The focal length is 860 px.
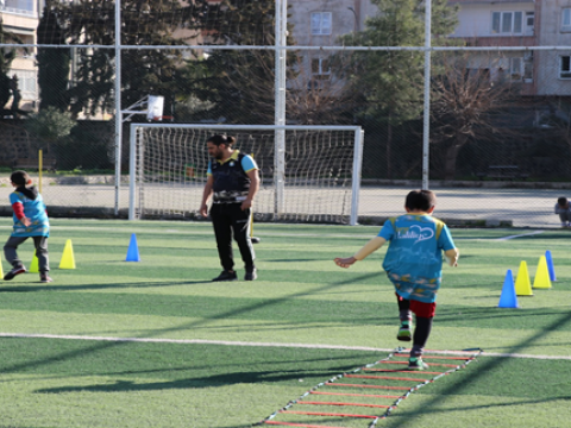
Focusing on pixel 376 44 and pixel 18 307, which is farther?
pixel 376 44

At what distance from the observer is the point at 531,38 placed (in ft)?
148

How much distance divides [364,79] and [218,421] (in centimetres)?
2549

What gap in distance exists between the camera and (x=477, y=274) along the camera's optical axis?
11201mm

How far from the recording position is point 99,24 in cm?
2272

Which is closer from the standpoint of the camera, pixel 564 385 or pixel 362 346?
pixel 564 385

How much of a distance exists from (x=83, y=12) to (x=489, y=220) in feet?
40.0

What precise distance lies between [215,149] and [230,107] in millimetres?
12187

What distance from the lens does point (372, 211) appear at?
22473 mm

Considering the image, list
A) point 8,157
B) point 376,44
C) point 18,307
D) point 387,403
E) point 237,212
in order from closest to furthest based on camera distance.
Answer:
1. point 387,403
2. point 18,307
3. point 237,212
4. point 8,157
5. point 376,44

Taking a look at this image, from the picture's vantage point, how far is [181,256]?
12.8m

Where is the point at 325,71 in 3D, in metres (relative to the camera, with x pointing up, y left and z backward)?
(5.43, -1.52, -33.08)

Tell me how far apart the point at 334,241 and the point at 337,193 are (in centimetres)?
623

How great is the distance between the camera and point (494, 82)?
32465 mm

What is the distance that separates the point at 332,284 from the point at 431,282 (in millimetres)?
4278

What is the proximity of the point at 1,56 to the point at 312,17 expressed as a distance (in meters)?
20.5

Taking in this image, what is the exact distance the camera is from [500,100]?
3297 centimetres

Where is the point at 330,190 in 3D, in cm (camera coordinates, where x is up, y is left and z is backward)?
(58, -111, -2168)

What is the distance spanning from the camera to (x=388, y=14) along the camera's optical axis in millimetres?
39793

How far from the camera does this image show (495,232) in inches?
691

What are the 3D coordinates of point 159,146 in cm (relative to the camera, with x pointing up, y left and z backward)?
(169, 316, -2169)

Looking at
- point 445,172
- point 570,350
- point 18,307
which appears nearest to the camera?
point 570,350

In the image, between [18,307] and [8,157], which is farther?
[8,157]
